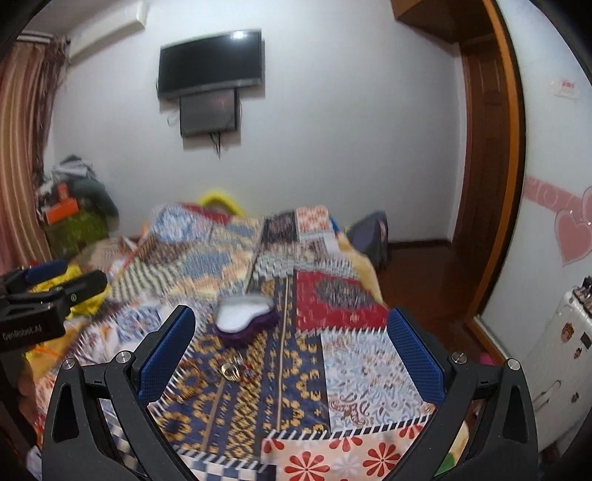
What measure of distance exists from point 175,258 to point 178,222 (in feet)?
0.60

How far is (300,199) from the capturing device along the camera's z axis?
1.60 m

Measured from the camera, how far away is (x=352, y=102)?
1.33 meters

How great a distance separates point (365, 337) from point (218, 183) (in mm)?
1463

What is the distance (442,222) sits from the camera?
178.6 centimetres

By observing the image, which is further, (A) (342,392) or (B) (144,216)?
(B) (144,216)

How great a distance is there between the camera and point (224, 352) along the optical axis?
0.923 ft

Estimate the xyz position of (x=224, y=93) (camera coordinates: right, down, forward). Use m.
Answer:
(-0.409, -0.968, 1.187)

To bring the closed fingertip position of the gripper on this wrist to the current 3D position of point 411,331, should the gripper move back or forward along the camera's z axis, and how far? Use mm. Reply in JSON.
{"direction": "back", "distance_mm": 42}

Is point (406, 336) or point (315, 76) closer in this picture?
point (406, 336)

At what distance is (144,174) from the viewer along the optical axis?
1.40 metres

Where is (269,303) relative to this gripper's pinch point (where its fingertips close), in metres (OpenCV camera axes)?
(-0.030, 0.052, 0.207)

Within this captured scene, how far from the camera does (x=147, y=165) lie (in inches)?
54.35

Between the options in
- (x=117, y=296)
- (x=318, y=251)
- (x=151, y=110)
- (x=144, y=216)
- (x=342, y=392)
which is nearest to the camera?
(x=342, y=392)

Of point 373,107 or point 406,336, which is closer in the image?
point 406,336

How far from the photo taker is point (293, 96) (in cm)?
129.3

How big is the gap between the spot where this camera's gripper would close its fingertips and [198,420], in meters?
0.18

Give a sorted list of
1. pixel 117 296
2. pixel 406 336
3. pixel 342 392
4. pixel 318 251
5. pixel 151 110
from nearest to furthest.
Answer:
pixel 406 336 → pixel 342 392 → pixel 117 296 → pixel 318 251 → pixel 151 110

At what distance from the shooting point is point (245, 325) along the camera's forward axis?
293 millimetres

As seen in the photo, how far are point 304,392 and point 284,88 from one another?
62.81 inches

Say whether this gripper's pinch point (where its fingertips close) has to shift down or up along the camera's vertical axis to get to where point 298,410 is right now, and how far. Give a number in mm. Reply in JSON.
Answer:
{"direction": "down", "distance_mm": 136}

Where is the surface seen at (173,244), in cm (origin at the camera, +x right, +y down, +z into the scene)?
(-37.5, -0.1, 68.0)

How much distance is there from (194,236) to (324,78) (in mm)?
1340

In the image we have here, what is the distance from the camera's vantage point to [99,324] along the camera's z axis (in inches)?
10.36

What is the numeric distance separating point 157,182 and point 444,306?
2.14 m

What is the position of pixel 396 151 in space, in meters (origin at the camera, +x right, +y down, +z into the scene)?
(0.814, -0.707, 1.491)

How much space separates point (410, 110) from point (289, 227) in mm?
1424
